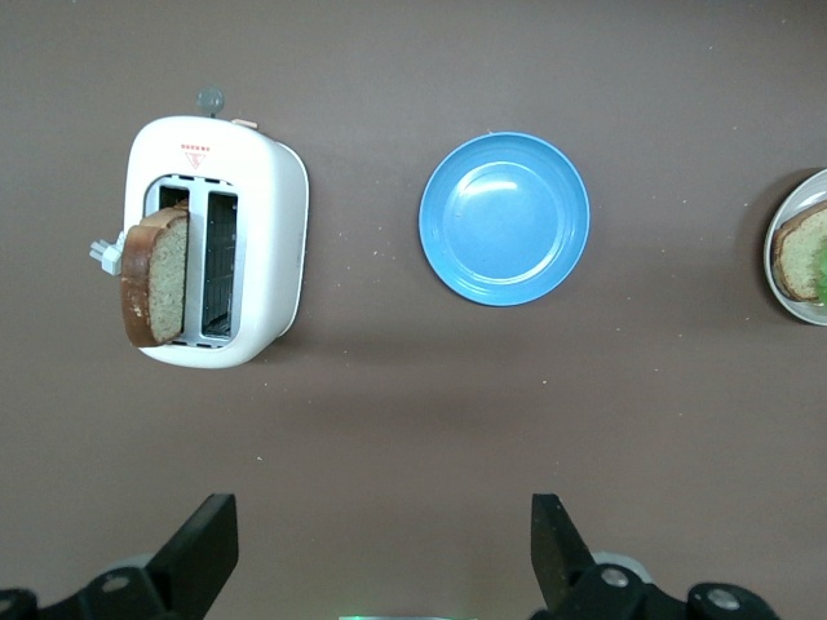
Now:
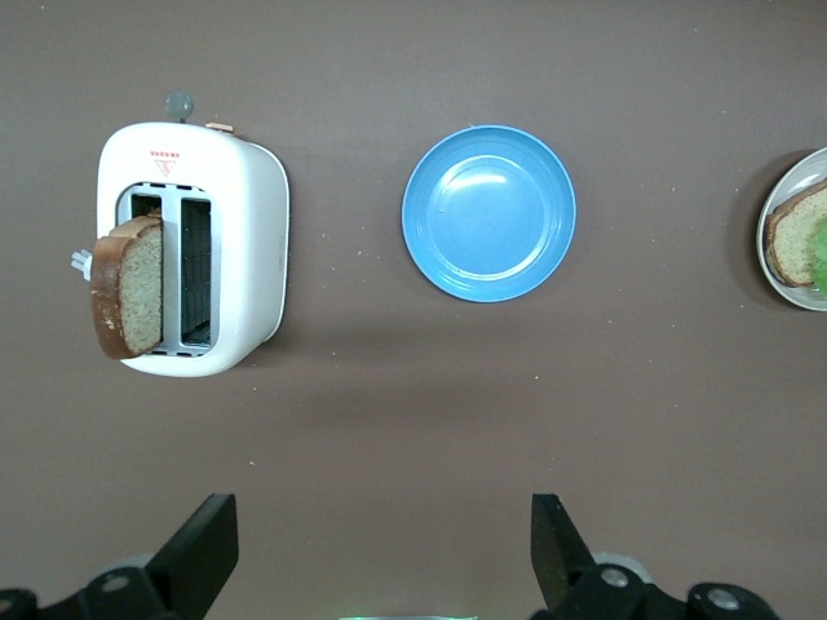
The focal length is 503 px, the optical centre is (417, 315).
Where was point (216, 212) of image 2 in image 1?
[242, 206]
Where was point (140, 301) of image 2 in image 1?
[165, 291]
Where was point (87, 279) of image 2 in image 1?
[106, 269]
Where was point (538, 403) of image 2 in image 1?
[545, 407]
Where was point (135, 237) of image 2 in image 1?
[164, 227]
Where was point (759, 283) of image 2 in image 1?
[765, 296]
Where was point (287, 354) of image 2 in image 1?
[299, 351]
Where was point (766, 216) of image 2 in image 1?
[774, 231]
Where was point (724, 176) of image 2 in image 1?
[734, 190]
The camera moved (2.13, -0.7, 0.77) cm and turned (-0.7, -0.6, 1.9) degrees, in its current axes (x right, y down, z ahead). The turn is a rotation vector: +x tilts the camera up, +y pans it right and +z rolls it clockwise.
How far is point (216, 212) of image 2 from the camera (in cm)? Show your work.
In image 1: (242, 206)
Lens distortion: small
Corrected for the turn = (242, 206) rotated by (0.7, 0.6, -1.9) degrees = (244, 206)
Shift in x = 244 - 216 = 28 px
Pixels from centre = 244 - 417 = -173 px
Depth = (focal length × move right - pixels from centre × move ahead) / shift = (503 × 2.13 - (-173) × 0.77) / 28 = (1071.39 - (-133.21)) / 28 = 1204.6 / 28 = 43.0 cm
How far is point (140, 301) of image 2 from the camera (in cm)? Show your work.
In image 1: (165, 291)
Lens distortion: small
Corrected for the turn = (165, 291) rotated by (0.7, 0.6, -1.9) degrees = (171, 293)
Shift in x = 171 - 140 = 31 px
Pixels from centre = 171 - 417 = -246 px
Depth = (focal length × move right - pixels from centre × move ahead) / shift = (503 × 2.13 - (-246) × 0.77) / 31 = (1071.39 - (-189.42)) / 31 = 1260.81 / 31 = 40.7 cm
